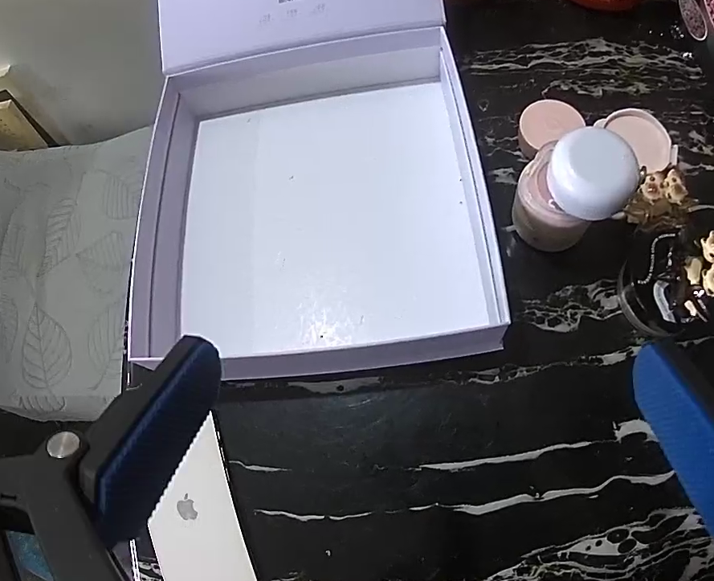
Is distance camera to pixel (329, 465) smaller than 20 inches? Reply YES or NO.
YES
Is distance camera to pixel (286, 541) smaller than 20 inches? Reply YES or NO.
YES
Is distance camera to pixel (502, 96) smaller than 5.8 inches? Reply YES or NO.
NO
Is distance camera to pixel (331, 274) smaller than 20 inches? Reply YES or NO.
YES
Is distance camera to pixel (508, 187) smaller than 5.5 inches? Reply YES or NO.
NO
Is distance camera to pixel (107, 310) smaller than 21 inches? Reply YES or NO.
NO
